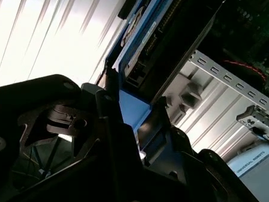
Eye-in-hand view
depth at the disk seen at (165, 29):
5.3 inches
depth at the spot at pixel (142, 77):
5.6 inches
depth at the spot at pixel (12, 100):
3.2 inches
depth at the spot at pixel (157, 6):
5.4 inches
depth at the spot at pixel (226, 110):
21.6 inches
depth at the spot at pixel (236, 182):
4.3 inches
